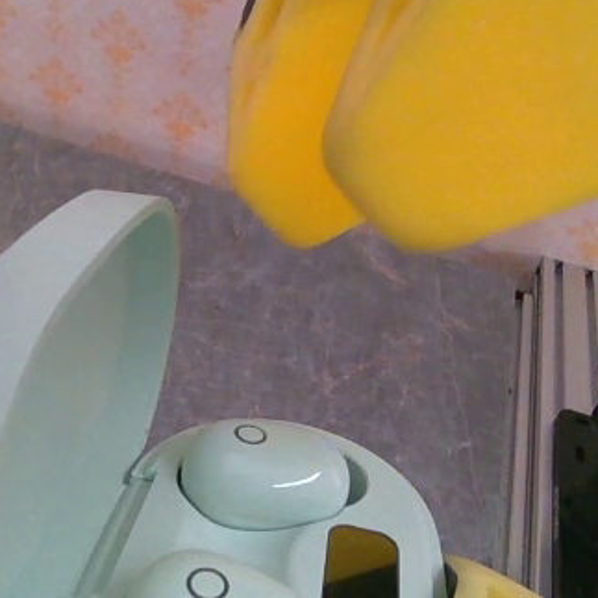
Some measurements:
What is the distance between the camera and the lid at pixel <12, 402>?
Answer:
5.0 cm.
Estimate the real-world distance between the charging case at pixel <19, 521> and the lid at pixel <12, 402>.
Answer:
2.7 cm.
How long is the earbud at pixel <254, 474> from one end to the other?
Answer:
2.1 cm.
What distance separates the earbud at pixel <254, 474> from the camera?
Answer:
8.7 cm.
